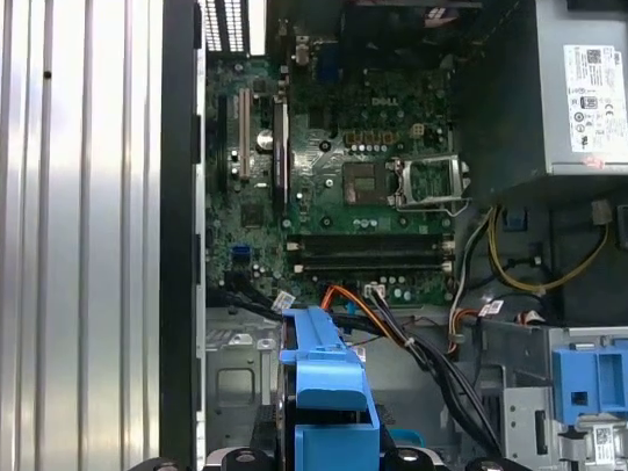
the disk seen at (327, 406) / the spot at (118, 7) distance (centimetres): 49.3
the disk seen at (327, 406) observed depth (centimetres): 11.7
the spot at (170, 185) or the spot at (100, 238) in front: spot at (170, 185)
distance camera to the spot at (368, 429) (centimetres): 11.6
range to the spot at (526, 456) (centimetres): 29.7
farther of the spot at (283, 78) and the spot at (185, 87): spot at (283, 78)
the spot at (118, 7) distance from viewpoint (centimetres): 46.8
